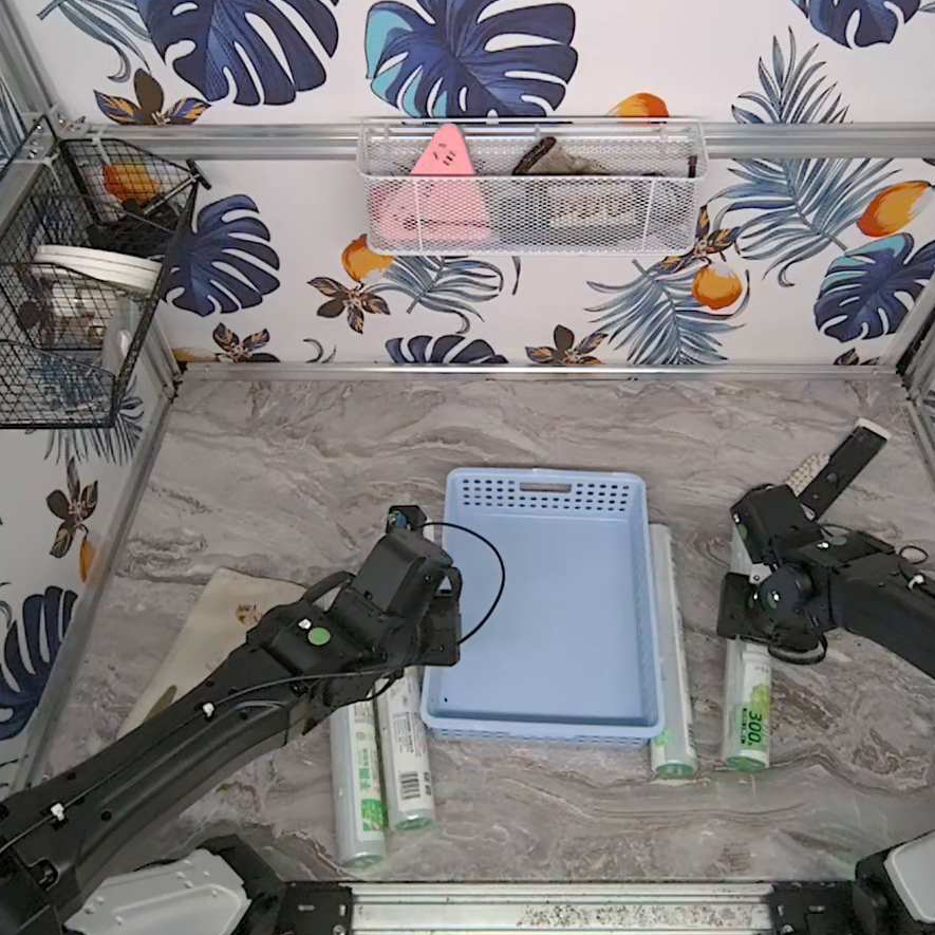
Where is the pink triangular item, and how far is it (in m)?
(438, 202), 0.885 m
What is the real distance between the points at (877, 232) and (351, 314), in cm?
76.5
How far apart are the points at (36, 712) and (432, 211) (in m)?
0.754
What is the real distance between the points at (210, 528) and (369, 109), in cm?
57.5
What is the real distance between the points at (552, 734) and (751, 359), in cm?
72.7
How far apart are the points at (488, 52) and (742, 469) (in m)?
0.638
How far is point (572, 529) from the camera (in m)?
1.051
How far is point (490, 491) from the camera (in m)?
1.028
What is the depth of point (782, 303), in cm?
118.1
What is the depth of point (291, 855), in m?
0.807
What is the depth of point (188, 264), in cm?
113.0
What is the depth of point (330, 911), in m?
0.772
